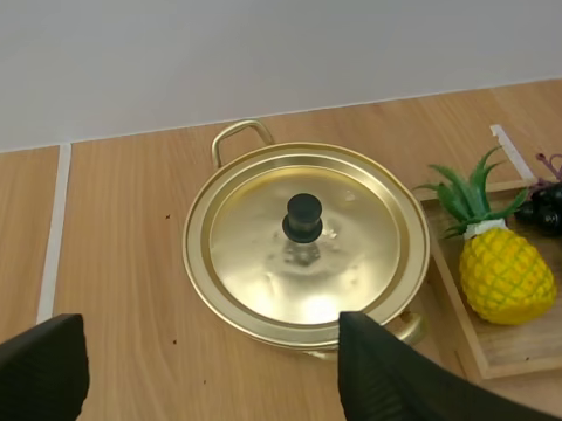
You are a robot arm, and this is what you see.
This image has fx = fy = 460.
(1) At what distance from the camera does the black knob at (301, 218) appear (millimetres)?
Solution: 297 millimetres
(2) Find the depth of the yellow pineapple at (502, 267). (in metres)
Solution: 0.312 metres
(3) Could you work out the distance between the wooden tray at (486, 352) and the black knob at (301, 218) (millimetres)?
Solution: 172 millimetres
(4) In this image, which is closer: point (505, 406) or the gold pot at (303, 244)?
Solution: point (505, 406)
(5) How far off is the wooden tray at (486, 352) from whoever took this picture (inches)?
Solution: 13.1 inches
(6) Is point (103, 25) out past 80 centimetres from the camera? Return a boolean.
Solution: false
